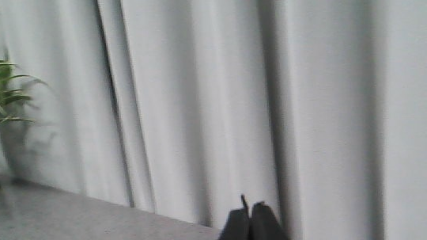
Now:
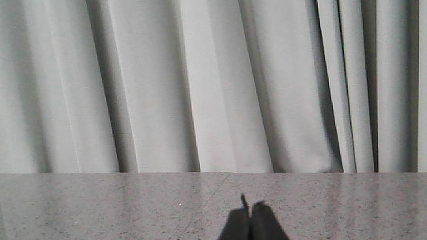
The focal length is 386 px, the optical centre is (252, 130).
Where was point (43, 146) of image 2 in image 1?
[203, 194]
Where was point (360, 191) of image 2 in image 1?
out of view
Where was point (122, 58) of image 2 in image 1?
[296, 114]
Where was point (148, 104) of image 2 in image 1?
[323, 172]
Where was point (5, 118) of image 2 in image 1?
[168, 160]
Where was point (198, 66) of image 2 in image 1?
[401, 135]
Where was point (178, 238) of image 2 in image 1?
out of view
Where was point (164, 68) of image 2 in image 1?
[349, 129]
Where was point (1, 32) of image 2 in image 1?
[167, 72]
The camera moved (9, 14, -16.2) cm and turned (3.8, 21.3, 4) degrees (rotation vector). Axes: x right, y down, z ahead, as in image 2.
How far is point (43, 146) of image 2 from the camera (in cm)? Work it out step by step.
In image 1: (203, 194)
Lens distortion: small
Corrected for the turn = (203, 194) rotated by (-3.8, -21.3, -4) degrees = (47, 240)
Shift in y = 240 - 146 = 94 px
Pixels from centre = 240 - 130 = 110 px
Depth = (focal length * move down - pixels from centre * move ahead) / shift = (386 * 14 - 110 * (-16.2)) / 94 = (5404 - (-1782)) / 94 = 7186 / 94 = 76.4 cm
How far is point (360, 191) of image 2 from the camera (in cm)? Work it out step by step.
In image 1: out of view, so can't triangulate
Depth by eye ≈ 54.7 cm
